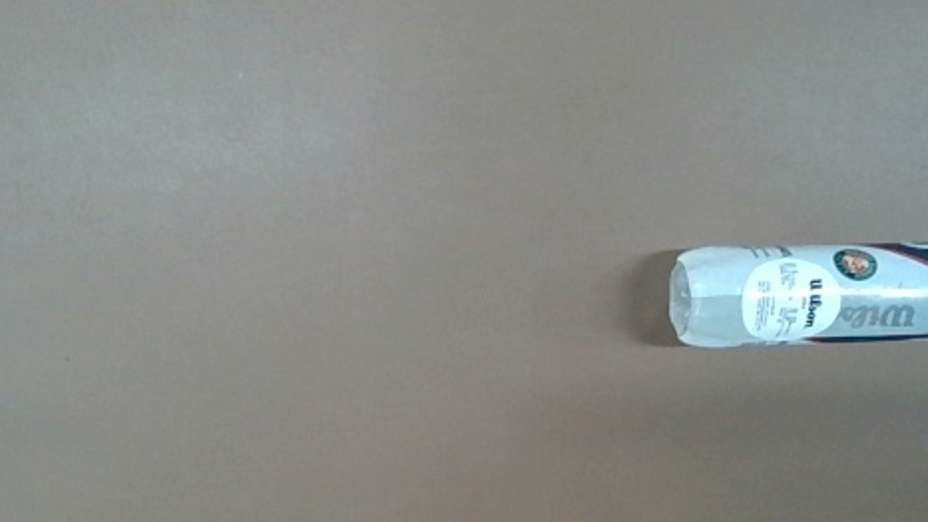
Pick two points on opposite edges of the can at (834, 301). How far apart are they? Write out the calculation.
True size ≈ 6.9 cm
Opposite edges: (833, 246), (835, 342)
Apparent size = √((835 − 833)² + (342 − 246)²) = 96 px
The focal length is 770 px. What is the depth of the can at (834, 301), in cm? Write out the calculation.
Distance from the camera = focal length × true size ÷ apparent size = 770 × 6.9 ÷ 96 = 55.3 cm
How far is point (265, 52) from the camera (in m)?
0.59
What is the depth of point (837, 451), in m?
0.63
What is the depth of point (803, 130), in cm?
59.3
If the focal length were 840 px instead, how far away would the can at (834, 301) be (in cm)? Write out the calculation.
Distance from the camera = focal length × true size ÷ apparent size = 840 × 6.9 ÷ 96 = 60.4 cm
